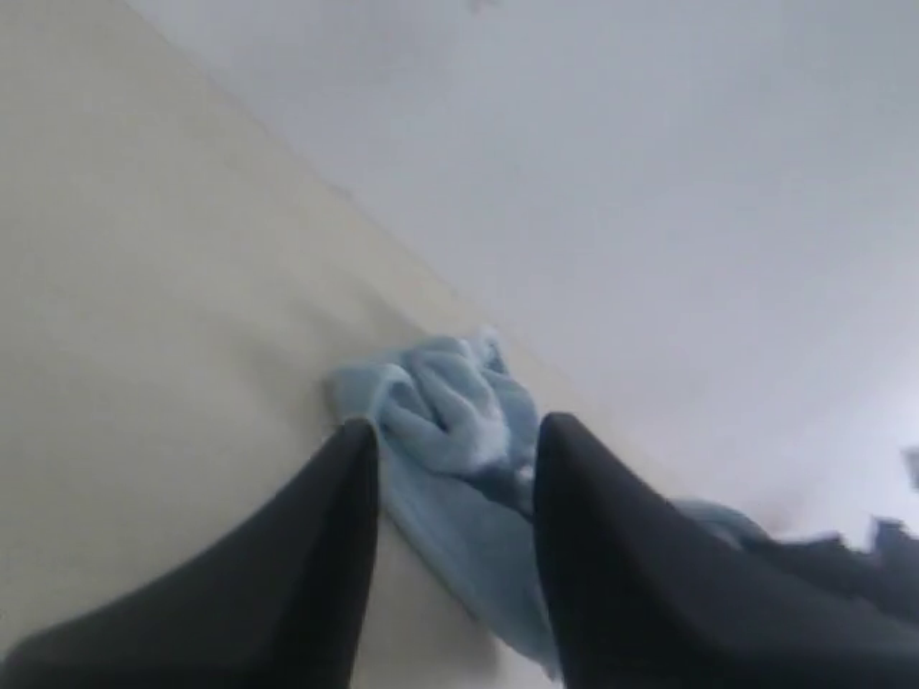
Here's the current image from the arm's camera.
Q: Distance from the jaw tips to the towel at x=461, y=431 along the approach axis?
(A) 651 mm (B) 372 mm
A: (B)
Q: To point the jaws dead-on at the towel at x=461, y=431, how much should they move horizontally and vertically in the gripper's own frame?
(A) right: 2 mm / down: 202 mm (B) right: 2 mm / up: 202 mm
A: (A)
